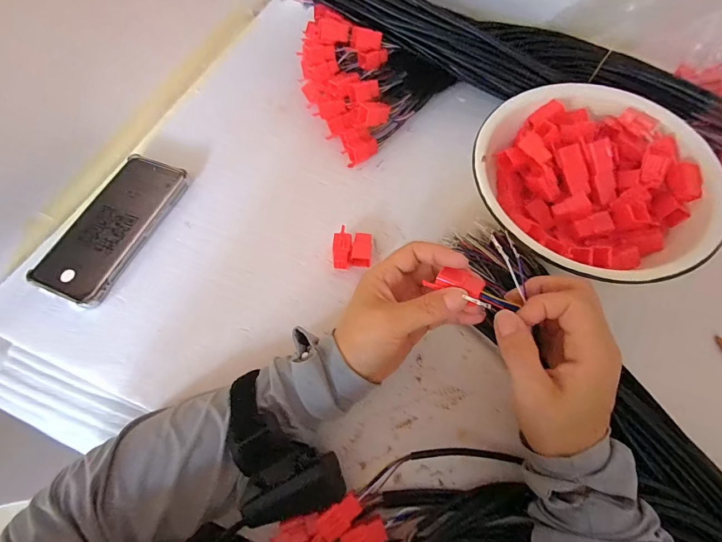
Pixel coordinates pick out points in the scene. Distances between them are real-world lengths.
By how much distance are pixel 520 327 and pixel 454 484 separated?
139 millimetres

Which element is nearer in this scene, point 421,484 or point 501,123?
point 421,484

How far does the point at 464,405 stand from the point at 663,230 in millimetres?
241

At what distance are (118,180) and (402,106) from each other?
1.063ft

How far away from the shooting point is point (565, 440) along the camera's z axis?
213mm

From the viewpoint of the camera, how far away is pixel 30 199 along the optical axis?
350 mm

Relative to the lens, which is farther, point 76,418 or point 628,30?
point 628,30

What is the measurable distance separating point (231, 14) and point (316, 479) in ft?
1.853

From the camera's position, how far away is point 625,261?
32.2 cm

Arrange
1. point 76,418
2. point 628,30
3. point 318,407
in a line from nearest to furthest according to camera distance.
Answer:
point 318,407 → point 76,418 → point 628,30

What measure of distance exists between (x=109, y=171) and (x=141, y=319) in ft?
0.638

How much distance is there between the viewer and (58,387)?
32.2 centimetres

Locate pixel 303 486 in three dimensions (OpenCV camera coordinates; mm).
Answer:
(-40, 150, 258)

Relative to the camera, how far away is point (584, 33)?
459 mm

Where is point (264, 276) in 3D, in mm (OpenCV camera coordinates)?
(-93, 6, 358)

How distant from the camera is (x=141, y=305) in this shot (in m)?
0.345

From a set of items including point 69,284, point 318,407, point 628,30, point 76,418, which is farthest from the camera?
point 628,30

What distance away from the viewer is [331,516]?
25.3cm

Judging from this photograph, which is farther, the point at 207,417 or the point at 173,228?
the point at 173,228

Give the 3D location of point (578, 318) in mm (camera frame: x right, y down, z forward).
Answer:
(130, 29, 222)

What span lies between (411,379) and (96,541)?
0.240 m

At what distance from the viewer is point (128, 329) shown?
0.333m

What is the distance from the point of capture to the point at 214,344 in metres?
0.330
